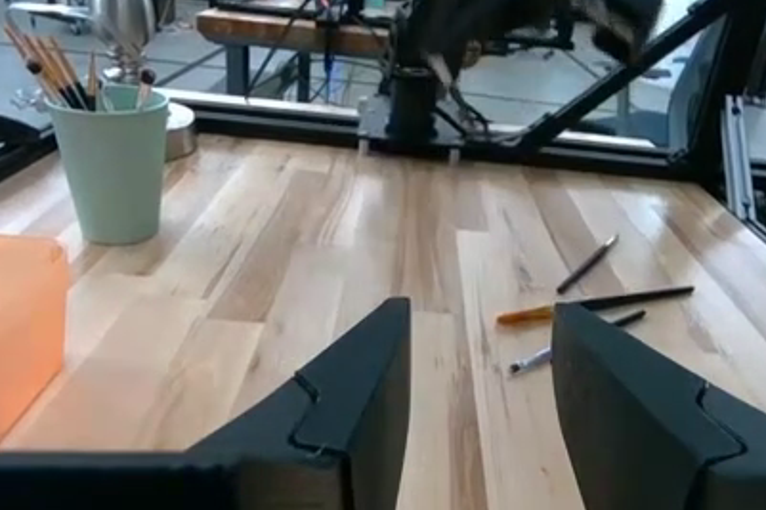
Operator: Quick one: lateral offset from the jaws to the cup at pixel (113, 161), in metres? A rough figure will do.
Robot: Left: 0.24 m
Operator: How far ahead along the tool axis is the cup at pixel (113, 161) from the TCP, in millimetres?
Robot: 337 mm
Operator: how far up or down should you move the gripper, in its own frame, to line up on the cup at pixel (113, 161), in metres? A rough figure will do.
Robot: Down: 0.05 m
